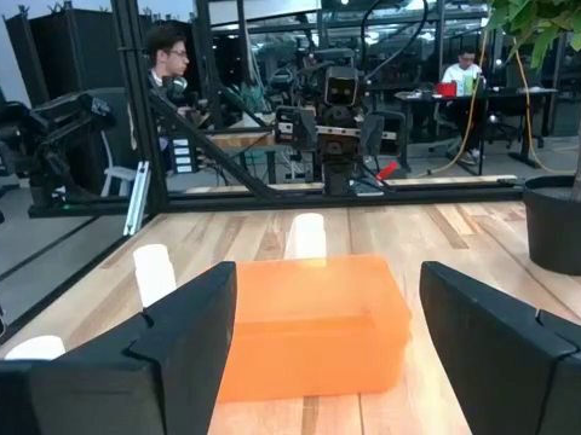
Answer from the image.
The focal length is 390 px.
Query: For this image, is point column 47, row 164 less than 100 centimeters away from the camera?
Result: yes
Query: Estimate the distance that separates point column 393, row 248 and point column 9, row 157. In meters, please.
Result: 0.677 meters
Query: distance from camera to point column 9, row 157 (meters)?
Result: 0.702 meters
